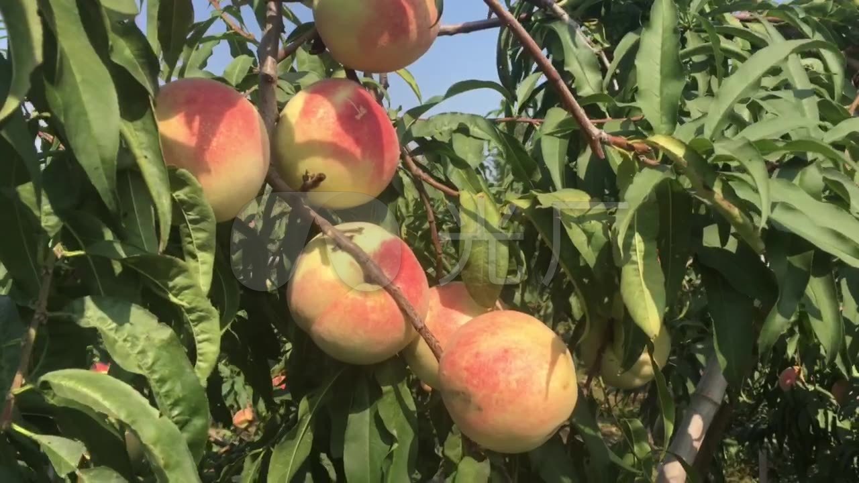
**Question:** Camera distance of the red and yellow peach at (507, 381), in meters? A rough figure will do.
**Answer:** 0.56

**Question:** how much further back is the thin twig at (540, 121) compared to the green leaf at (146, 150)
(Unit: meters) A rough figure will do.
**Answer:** 0.27

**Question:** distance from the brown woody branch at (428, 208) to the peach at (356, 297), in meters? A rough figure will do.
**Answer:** 0.08

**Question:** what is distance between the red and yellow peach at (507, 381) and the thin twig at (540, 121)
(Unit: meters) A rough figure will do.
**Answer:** 0.23

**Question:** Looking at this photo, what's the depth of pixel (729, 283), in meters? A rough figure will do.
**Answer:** 0.55

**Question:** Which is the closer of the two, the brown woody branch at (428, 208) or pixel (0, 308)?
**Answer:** pixel (0, 308)

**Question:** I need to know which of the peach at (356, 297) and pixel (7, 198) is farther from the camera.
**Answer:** peach at (356, 297)

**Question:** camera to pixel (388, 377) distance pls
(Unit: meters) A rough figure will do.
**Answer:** 0.61

